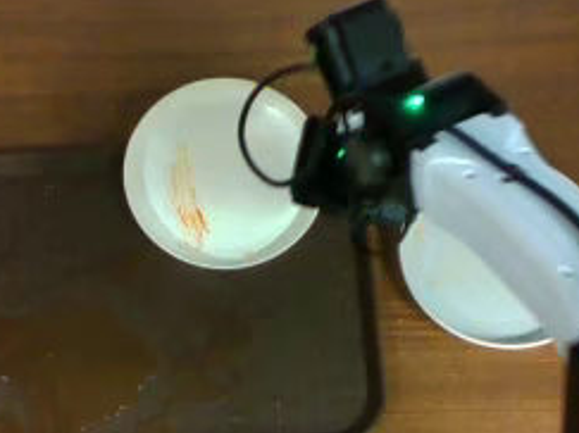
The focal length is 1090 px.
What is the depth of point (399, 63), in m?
0.710
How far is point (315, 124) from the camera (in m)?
0.827
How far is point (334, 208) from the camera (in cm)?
83.6
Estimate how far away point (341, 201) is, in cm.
82.8
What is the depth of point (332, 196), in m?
0.827
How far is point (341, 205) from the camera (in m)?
0.828
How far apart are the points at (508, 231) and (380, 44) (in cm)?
18.9
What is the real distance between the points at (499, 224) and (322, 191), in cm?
25.2
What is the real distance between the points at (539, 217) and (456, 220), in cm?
7.3
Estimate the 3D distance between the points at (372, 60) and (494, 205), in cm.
16.5
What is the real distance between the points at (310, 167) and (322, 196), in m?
0.023
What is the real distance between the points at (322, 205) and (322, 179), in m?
0.023
